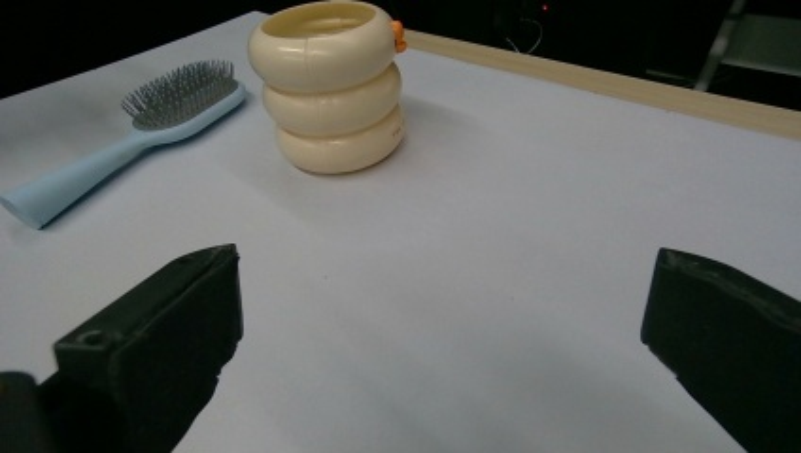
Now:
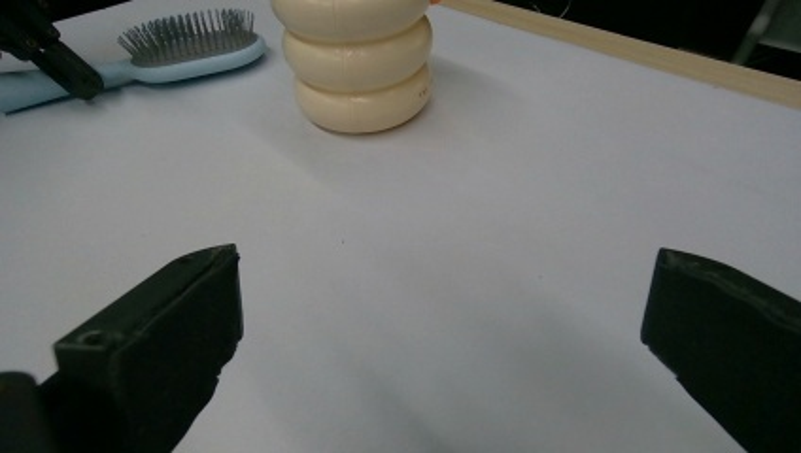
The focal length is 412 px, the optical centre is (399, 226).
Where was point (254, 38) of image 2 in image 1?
[235, 85]
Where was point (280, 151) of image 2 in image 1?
[264, 194]
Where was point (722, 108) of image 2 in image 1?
[675, 130]
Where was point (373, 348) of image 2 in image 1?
[356, 377]
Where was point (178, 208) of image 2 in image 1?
[168, 254]
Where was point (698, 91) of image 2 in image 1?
[652, 116]
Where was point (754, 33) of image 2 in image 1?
[715, 54]
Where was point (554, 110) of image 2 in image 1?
[520, 141]
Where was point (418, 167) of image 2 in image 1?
[395, 201]
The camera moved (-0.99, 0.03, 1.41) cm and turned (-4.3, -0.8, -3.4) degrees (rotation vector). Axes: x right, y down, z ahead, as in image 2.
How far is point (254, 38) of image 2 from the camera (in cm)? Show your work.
In image 1: (235, 85)
Lens distortion: small
With the camera's turn undone = (235, 85) rotated by (4.3, 0.8, 3.4) degrees = (247, 41)
Parallax in x = 247 - 254 = -7 px, too small to triangulate
Estimated depth ≈ 37.3 cm
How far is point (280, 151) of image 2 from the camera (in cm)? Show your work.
In image 1: (264, 194)
Lens distortion: small
With the camera's turn undone = (264, 194) rotated by (4.3, 0.8, 3.4) degrees = (272, 155)
Parallax in x = 272 - 280 = -8 px, too small to triangulate
Estimated depth ≈ 28.6 cm
